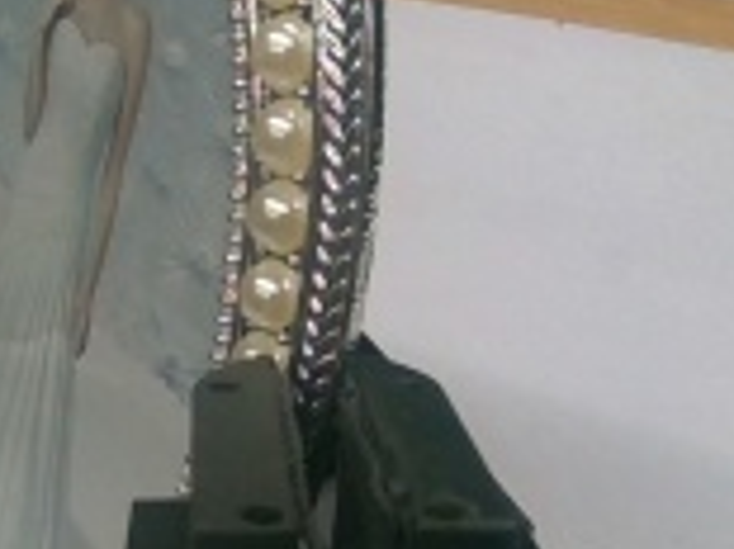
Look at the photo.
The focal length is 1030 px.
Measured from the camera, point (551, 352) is 26.9 cm away.
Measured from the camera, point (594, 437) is 24.5 cm away.
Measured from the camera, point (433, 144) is 35.4 cm away.
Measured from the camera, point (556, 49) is 40.8 cm away.
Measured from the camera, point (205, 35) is 11.4 cm away.
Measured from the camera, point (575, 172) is 33.8 cm away.
